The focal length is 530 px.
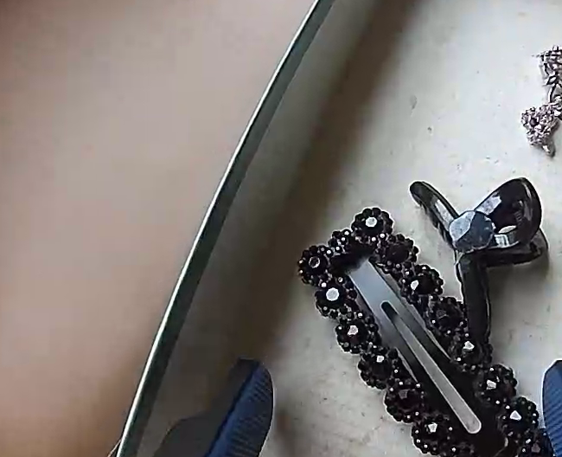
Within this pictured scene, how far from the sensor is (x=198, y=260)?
119 mm

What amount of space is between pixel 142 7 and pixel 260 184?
11.76 inches

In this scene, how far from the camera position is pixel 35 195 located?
0.334 m

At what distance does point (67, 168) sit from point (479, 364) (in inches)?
11.58

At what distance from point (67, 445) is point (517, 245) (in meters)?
0.270

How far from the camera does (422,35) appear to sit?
0.522ft

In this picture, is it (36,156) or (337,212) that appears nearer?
(337,212)

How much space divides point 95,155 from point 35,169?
53 millimetres

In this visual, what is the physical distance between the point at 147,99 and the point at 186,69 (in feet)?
0.102

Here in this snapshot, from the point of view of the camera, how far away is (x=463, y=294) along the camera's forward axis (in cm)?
12.4

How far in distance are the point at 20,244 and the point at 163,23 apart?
17.7 cm

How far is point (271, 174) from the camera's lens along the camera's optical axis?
5.29 inches

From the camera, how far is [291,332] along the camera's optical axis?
140 millimetres

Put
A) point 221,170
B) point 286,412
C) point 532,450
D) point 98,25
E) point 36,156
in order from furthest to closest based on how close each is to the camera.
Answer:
point 98,25, point 36,156, point 221,170, point 286,412, point 532,450

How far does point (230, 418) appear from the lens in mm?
98

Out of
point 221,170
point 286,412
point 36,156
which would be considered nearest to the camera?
point 286,412

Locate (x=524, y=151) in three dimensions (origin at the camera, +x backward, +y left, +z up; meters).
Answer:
(-0.139, -0.068, 0.022)

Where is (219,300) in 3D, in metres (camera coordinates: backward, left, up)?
(-0.128, 0.015, -0.017)

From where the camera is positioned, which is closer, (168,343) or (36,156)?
(168,343)

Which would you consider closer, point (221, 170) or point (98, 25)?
point (221, 170)

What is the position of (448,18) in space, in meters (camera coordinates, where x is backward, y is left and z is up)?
(-0.159, -0.052, 0.069)

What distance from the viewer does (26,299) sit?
311 millimetres

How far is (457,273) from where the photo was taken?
0.126 meters
